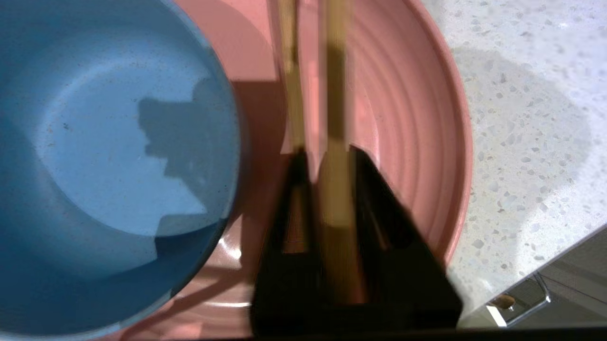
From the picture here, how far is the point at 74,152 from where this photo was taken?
0.480 ft

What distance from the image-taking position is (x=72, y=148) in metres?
0.146

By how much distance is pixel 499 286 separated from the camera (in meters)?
0.137

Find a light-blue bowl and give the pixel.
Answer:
(104, 142)

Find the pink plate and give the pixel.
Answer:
[417, 123]
